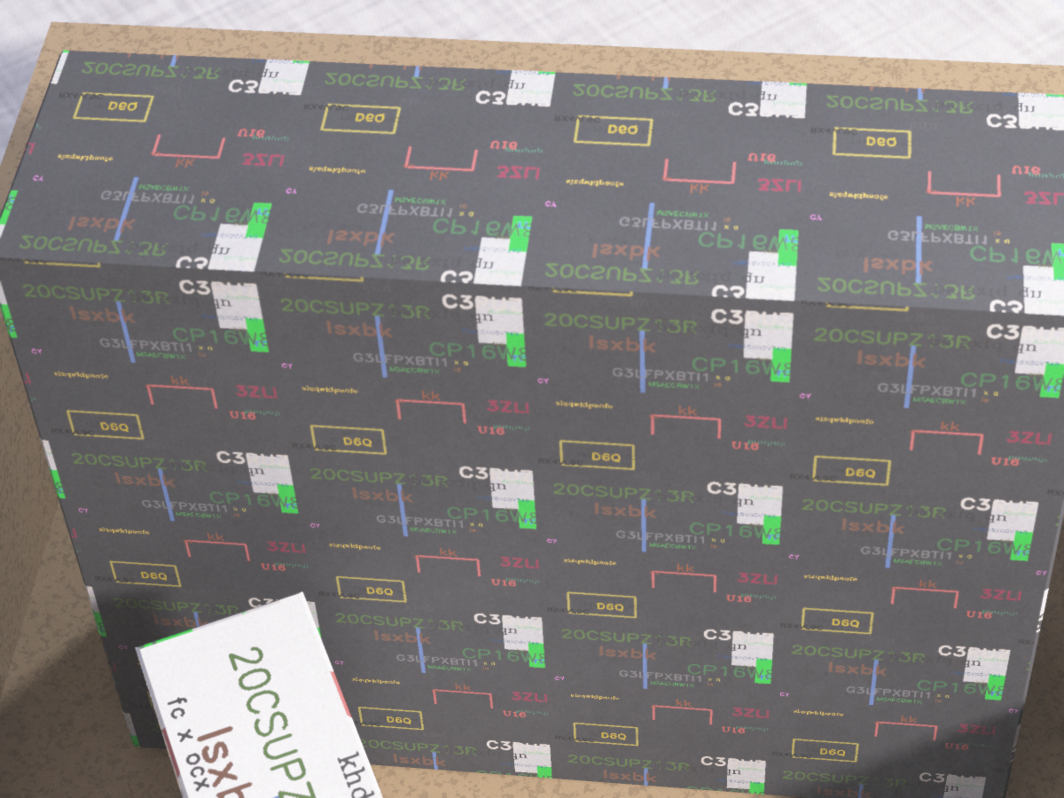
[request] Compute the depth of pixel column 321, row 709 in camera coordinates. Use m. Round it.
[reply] Close to 0.47 m.
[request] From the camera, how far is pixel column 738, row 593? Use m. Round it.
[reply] Its depth is about 0.50 m.
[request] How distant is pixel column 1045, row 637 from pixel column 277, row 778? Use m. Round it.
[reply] The distance is about 0.22 m.
